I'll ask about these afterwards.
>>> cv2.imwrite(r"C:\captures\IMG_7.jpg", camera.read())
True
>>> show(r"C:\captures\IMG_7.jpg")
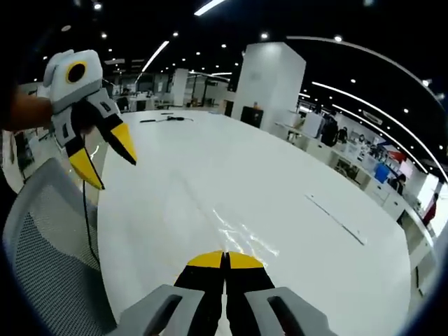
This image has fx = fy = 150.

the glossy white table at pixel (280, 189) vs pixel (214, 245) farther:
the glossy white table at pixel (280, 189)
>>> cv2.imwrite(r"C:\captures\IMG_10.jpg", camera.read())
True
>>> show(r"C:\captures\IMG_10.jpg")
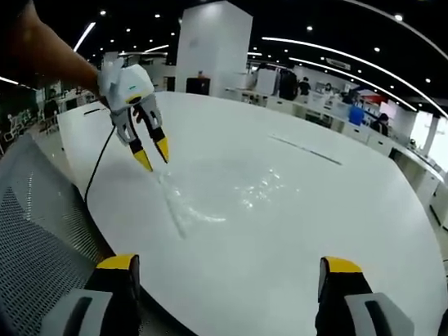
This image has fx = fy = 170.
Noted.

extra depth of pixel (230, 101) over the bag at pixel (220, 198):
40 inches
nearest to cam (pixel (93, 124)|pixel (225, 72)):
pixel (93, 124)
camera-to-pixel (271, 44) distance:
167 inches
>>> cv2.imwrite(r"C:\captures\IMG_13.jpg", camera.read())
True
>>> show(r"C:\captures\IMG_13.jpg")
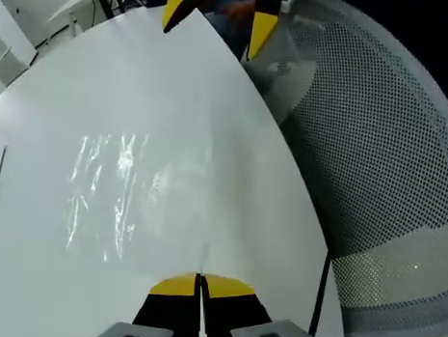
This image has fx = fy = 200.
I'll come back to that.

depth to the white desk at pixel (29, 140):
11 inches
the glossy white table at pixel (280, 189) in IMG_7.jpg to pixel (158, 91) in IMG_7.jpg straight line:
243 inches
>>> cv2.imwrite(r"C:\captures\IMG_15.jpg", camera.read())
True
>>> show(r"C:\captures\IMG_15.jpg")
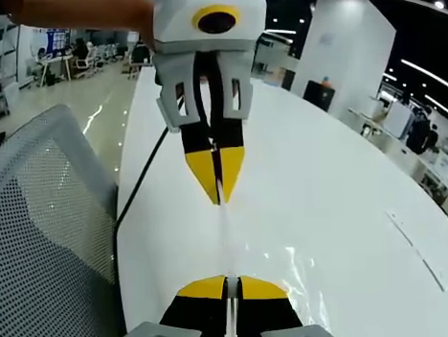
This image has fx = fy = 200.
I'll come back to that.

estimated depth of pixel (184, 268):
9 inches
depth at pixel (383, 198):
18 inches
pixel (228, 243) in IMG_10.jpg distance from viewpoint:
8 inches
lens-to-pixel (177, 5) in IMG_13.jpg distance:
5 inches
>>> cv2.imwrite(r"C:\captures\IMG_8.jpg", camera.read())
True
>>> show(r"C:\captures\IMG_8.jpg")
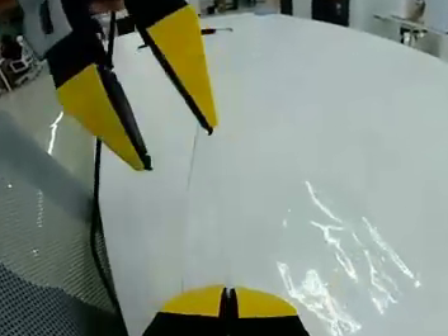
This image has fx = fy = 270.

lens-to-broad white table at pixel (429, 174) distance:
11 inches
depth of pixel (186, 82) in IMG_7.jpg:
190 inches
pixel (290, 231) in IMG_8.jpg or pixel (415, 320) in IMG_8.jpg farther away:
pixel (290, 231) in IMG_8.jpg
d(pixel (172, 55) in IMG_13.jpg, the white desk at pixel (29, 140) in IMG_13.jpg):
14 inches
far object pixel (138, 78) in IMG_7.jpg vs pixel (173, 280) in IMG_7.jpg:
pixel (138, 78) in IMG_7.jpg
